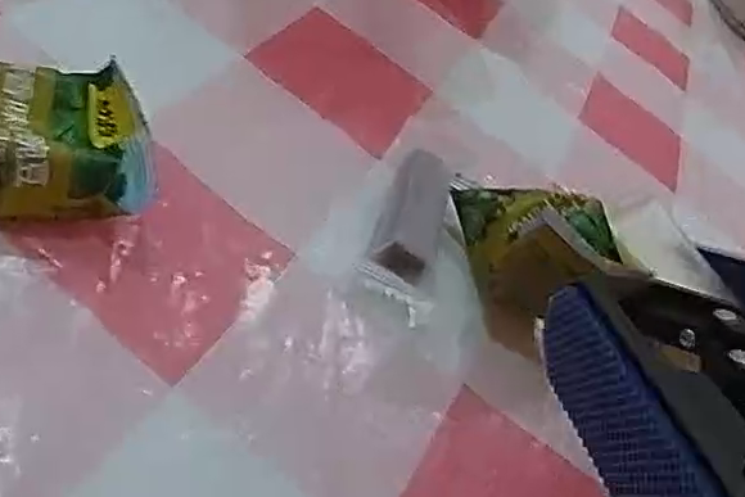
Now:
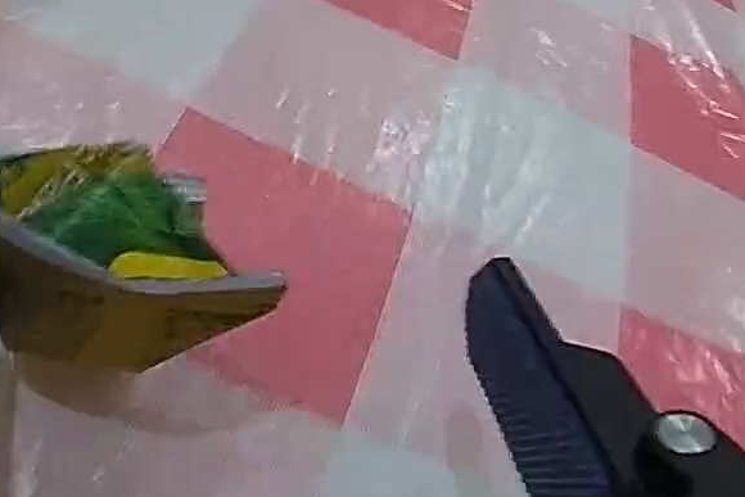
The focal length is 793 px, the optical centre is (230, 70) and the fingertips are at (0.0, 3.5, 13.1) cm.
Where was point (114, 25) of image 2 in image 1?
[510, 127]
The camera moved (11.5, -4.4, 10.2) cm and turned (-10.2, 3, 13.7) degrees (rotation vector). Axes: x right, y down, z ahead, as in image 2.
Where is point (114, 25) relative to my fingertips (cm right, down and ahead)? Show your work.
Match in image 1: (510, 127)
Lens distortion: small
Corrected for the turn = (510, 127) rotated by (10.2, -3, -13.7) degrees = (456, -76)
Disparity in x = 456 - 114 = 342 px
Pixels from centre = 456 - 230 = 226 px
Depth = (focal length * move right - pixels from centre * move ahead) / disparity = (793 * 11.5 - 226 * 10.2) / 342 = (9119.5 - 2305.2) / 342 = 6814.3 / 342 = 19.9 cm
Right of the camera = (x - centre x) * depth / focal length = (114 - 230) * 19.9 / 793 = -2.9 cm
Down from the camera = (y - centre y) * depth / focal length = (25 - 70) * 19.9 / 793 = -1.1 cm
Offset = (right, down, depth) - fingertips = (-2.9, -1.1, 19.9) - (0.0, 3.5, 13.1) = (-2.9, -4.6, 6.8) cm
Would closing now pinch that exact spot? no
